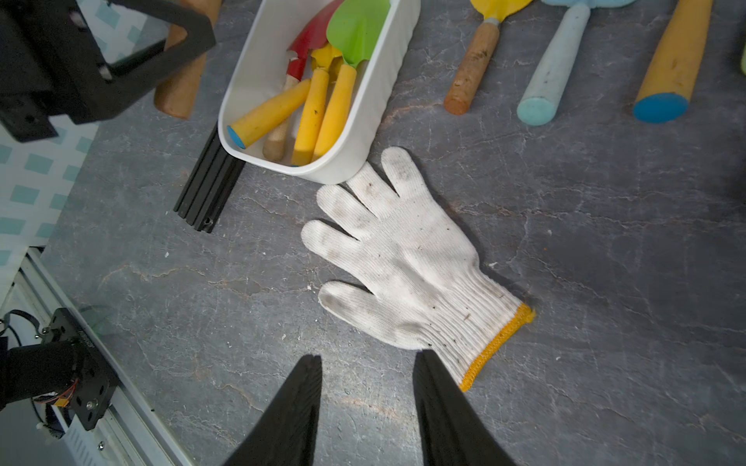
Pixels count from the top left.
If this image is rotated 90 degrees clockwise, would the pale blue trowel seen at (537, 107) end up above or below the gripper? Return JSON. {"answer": "below"}
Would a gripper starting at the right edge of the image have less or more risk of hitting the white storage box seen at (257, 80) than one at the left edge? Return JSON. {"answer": "less"}
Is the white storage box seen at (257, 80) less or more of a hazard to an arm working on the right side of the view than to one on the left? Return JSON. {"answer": "less"}
